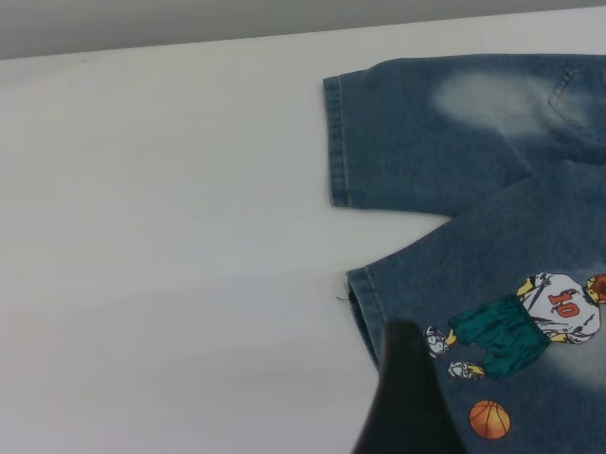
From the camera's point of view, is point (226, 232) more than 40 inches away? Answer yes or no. No.
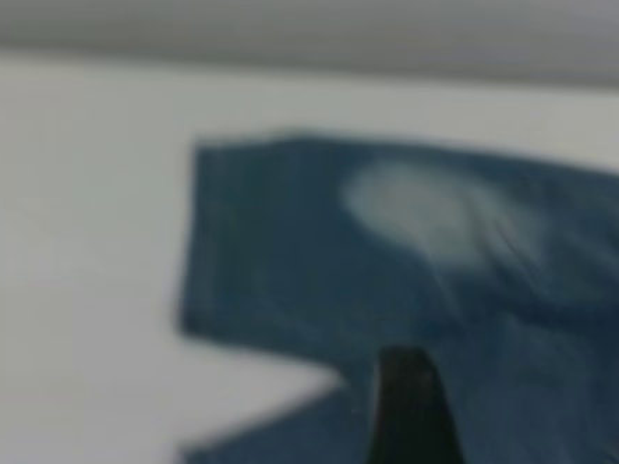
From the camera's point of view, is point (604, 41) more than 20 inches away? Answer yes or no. Yes.
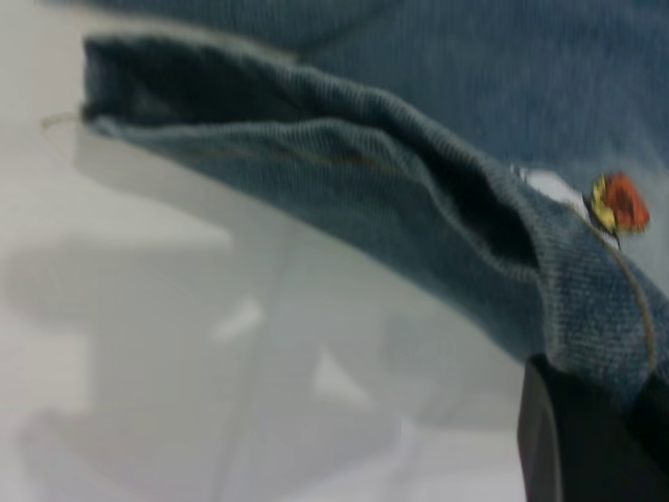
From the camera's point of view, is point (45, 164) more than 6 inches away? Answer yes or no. Yes.
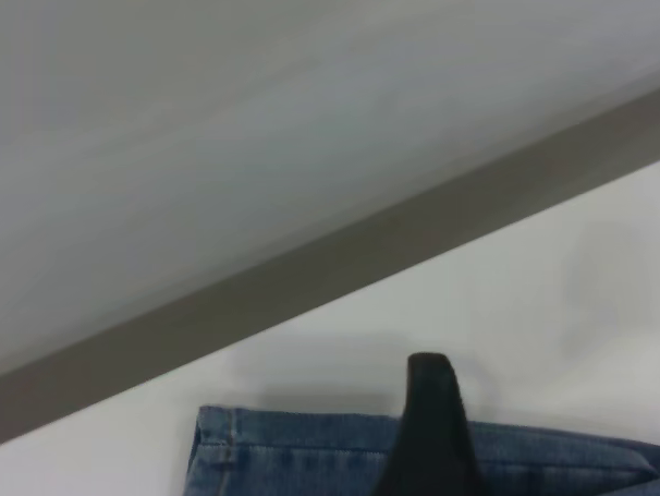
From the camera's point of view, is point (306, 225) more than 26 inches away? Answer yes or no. No.
